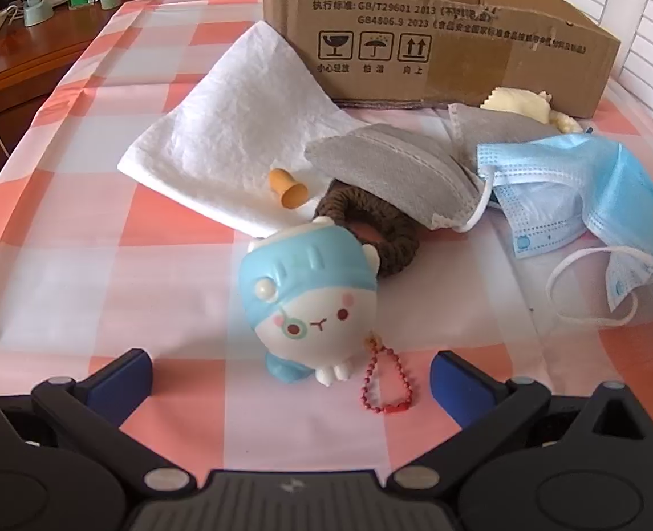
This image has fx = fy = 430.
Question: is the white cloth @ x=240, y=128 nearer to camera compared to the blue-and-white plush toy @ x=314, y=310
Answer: no

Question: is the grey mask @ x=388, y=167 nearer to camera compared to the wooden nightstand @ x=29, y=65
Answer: yes

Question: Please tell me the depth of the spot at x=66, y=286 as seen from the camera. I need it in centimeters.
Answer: 16.2 cm

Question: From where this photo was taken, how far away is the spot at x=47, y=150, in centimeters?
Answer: 21.0 cm

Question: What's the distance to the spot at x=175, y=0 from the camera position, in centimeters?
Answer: 38.8 cm

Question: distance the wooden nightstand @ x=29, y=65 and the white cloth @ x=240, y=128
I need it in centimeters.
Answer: 45.4 cm

